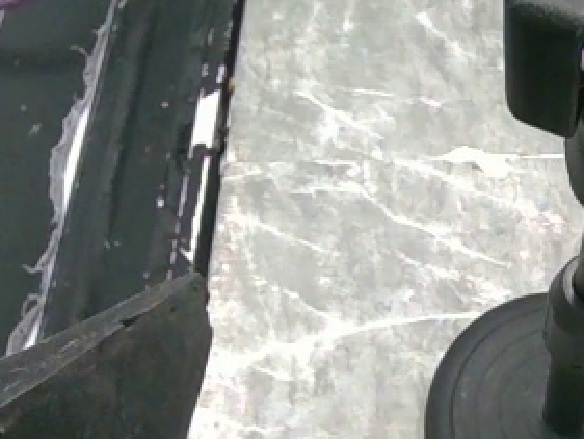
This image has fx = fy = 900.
how far is it the spot at pixel column 364, row 17 to the spot at pixel column 377, row 19
Answer in m. Number only.
0.007
How far is the spot at pixel column 57, row 63 to the spot at pixel column 445, row 365 (m)? Number only.
0.252
Based on this photo, what's the distance between the spot at pixel column 454, row 165 and the spot at pixel column 13, row 171 (m)? Number only.
0.206
Relative to the camera, is the spot at pixel column 364, row 17 nearer than the spot at pixel column 445, row 365? (yes/no)
no
Given the spot at pixel column 57, row 63 and the spot at pixel column 560, row 437, return the one farther from the camera.
spot at pixel column 57, row 63
At what distance from the camera does the spot at pixel column 13, row 171 appear (m)? Number only.
0.460
How far does the spot at pixel column 377, row 19 lie from the point of view of this shot (m)? Number only.
0.469
